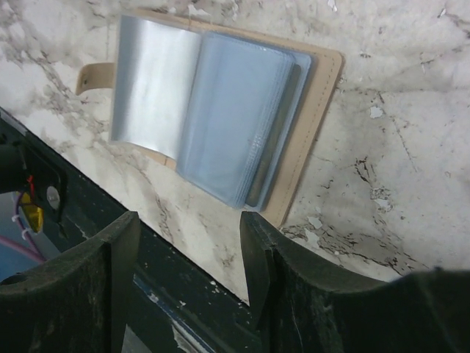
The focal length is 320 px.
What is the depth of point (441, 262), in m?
0.147
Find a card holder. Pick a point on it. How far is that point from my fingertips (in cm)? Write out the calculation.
Where the fingertips would meet: at (190, 218), depth ~ 14.9 cm
Card holder: at (244, 70), depth ~ 17.9 cm
Ahead = object depth - fingertip depth = 17.9 - 14.9 = 3.0 cm
Right of the fingertips ~ 2.9 cm
Down from the fingertips ~ -7.9 cm
Straight-line distance = sqrt(ahead**2 + right**2 + down**2) = sqrt(3.0**2 + 2.9**2 + (-7.9)**2) = 8.9 cm
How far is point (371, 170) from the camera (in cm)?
15.9
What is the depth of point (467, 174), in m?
0.135
